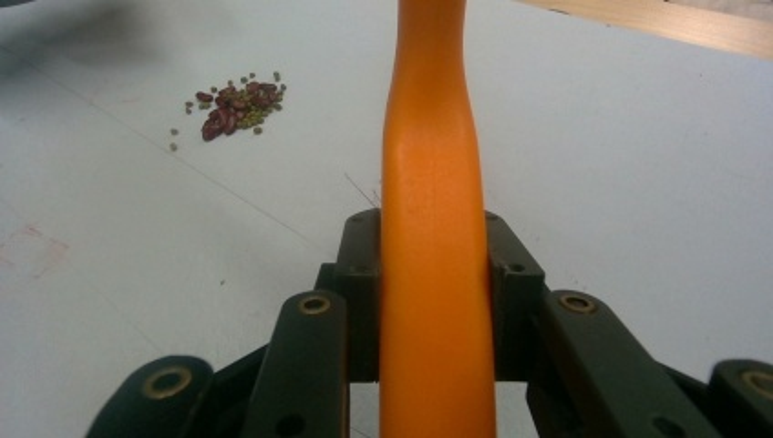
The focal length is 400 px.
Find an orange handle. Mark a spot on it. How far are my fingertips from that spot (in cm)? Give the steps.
Where the fingertips would meet: at (417, 241), depth ≈ 11.2 cm
Orange handle: at (436, 371), depth ≈ 7.3 cm
Ahead = object depth − fingertip depth = 7.3 − 11.2 = -3.9 cm
Right of the fingertips ≈ 0.1 cm
Down from the fingertips ≈ 2.2 cm
Straight-line distance = √(ahead² + right² + down²) = √((-3.9)² + 0.1² + 2.2²) = 4.5 cm
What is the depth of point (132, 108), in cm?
31.5
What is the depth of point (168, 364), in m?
0.060
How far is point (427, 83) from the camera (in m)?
0.097
